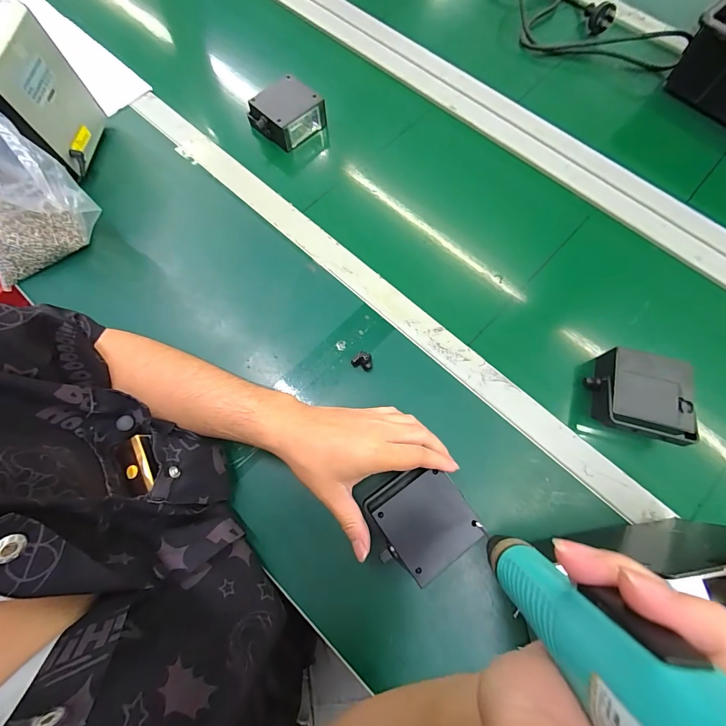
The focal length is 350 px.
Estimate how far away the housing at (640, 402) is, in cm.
39.3
